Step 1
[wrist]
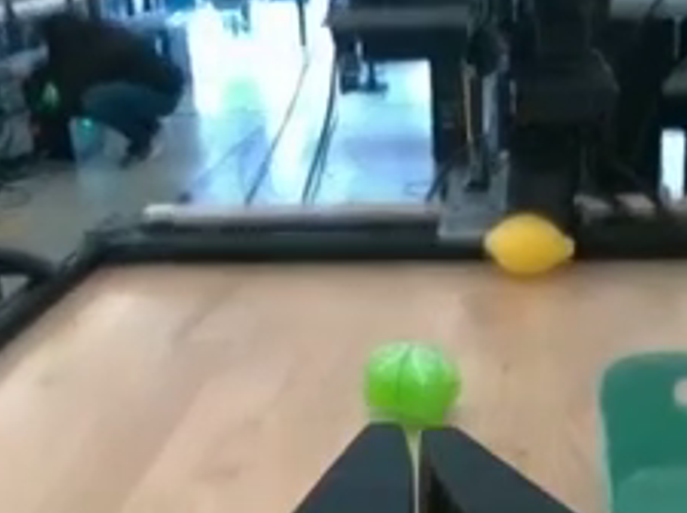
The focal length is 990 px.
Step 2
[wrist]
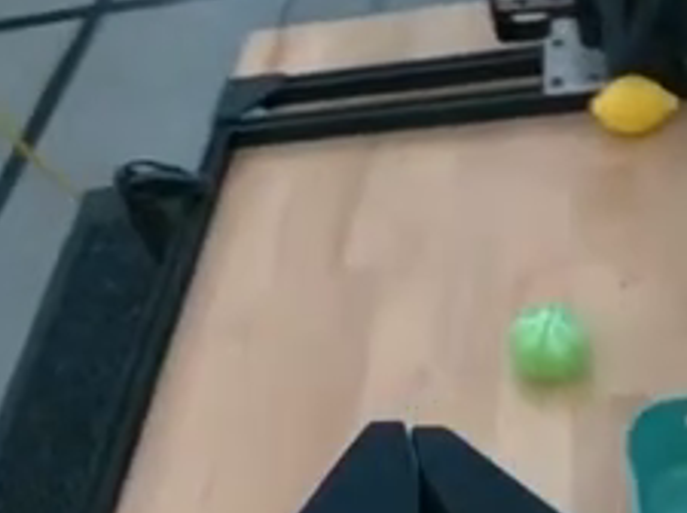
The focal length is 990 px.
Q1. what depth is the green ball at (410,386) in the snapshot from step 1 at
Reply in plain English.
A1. Looks like 49 cm.

